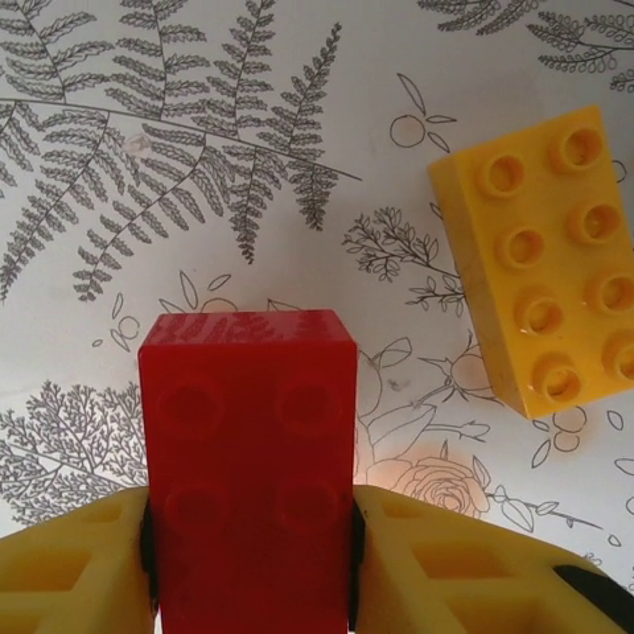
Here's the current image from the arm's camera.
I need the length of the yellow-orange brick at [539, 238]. About 6.2 cm
